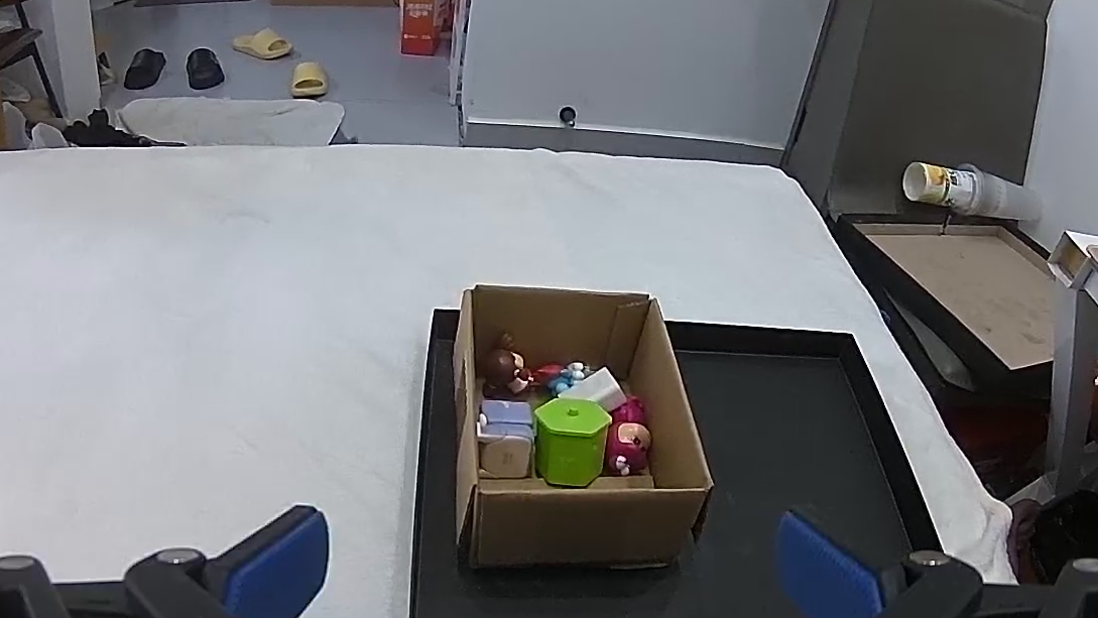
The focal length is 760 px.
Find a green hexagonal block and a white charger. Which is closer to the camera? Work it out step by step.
Green hexagonal block: at (567, 437), depth ≈ 51.5 cm
White charger: at (602, 386), depth ≈ 57.0 cm
Depths: 51.5 < 57.0
Answer: green hexagonal block
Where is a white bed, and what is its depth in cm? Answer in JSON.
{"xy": [111, 319], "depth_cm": 62.3}
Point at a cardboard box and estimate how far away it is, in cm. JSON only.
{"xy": [580, 525], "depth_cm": 45.2}
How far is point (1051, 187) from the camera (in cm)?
102.8
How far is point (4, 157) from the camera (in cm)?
80.9
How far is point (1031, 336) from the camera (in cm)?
82.5
